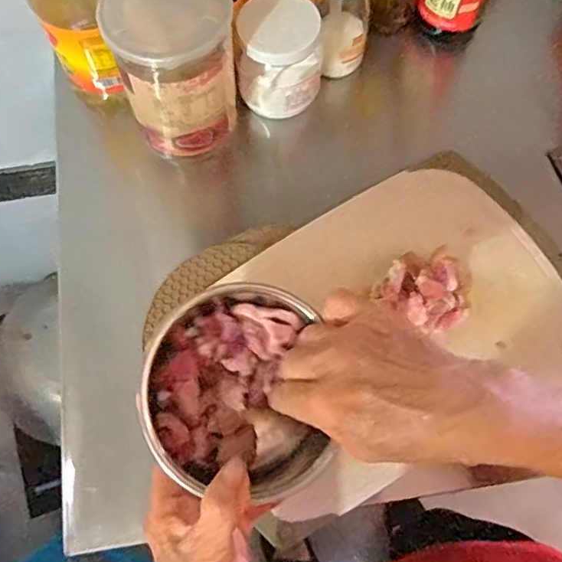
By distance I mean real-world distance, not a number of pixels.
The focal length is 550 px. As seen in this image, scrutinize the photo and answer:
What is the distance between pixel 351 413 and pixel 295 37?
0.333 metres

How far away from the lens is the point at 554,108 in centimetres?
62.3

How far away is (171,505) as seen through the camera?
35.0 centimetres

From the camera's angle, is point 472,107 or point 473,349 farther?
point 472,107

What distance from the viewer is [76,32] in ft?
1.534

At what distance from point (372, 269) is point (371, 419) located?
0.205 m

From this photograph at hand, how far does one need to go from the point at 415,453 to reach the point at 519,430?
1.97 inches

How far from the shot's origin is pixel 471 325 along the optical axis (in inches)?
18.52

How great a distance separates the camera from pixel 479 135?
0.682 meters

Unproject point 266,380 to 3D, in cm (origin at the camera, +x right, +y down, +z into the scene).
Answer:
(-1.0, 6.6, 37.5)

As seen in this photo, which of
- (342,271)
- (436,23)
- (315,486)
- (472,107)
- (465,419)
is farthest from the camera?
(472,107)

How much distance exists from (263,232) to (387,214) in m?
0.113

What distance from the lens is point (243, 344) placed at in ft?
1.191

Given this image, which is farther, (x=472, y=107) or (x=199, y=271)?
(x=472, y=107)

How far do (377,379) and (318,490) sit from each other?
0.171m

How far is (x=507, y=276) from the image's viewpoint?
486mm

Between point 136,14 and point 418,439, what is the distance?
0.371 metres

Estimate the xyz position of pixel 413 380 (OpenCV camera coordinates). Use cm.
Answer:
(6.7, 5.0, 28.8)

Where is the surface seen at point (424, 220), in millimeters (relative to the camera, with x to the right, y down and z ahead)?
(127, -55, 496)

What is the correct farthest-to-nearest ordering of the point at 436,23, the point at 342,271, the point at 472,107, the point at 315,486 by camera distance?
the point at 472,107, the point at 436,23, the point at 342,271, the point at 315,486

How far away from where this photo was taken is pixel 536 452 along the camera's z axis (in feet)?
0.900

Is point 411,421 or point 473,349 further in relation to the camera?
point 473,349

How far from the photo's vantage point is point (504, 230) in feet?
1.638
